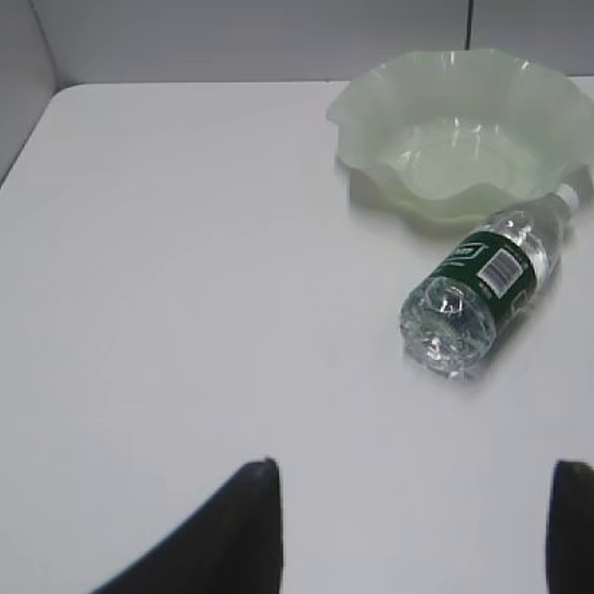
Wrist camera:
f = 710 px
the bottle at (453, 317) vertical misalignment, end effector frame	7.3 cm down.
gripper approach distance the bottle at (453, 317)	29.3 cm.
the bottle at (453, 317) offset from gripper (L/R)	2.8 cm right.
